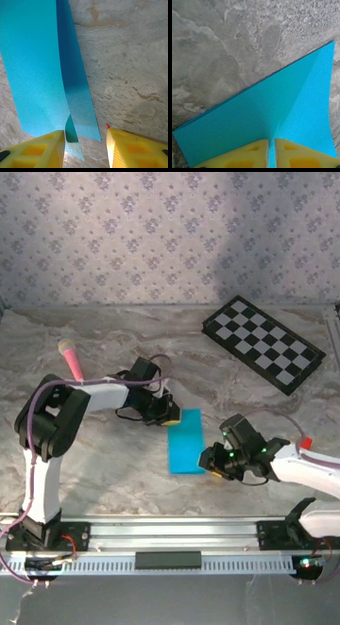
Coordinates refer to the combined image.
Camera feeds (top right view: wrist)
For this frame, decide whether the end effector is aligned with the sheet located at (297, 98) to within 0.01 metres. no
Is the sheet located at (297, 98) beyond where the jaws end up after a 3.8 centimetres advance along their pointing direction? no
